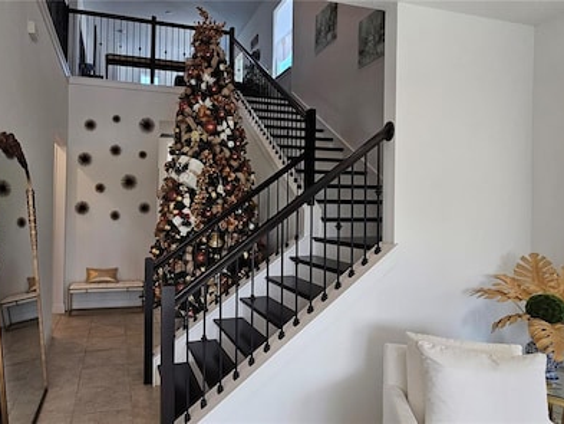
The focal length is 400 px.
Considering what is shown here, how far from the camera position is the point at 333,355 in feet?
7.86

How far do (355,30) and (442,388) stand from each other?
460 cm

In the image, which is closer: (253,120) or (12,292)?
(12,292)

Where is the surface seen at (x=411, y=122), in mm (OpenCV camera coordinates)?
(761, -543, 2601)

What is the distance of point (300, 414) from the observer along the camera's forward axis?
7.58 feet

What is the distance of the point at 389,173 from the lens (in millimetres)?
2619

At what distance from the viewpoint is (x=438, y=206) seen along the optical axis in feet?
8.85

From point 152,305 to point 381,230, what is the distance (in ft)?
5.92

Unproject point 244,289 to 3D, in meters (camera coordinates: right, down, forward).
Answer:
(-0.34, 0.68, 3.49)

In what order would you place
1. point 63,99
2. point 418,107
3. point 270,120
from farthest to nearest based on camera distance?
point 270,120
point 63,99
point 418,107

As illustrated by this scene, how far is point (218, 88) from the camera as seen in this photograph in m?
3.86

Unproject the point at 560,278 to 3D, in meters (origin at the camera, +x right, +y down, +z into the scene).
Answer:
(1.48, 0.36, 2.46)

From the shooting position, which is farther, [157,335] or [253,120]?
[253,120]

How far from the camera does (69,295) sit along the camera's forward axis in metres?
4.77

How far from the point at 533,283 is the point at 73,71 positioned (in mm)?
5916

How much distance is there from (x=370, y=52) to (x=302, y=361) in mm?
3900

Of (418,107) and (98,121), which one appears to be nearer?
(418,107)

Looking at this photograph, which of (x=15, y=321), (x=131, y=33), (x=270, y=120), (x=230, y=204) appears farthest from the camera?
(x=131, y=33)

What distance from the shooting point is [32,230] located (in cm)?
260

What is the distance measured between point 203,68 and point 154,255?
188 centimetres

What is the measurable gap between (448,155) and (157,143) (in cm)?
393

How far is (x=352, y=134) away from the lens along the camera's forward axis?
5.34 metres

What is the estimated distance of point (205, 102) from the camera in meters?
3.80
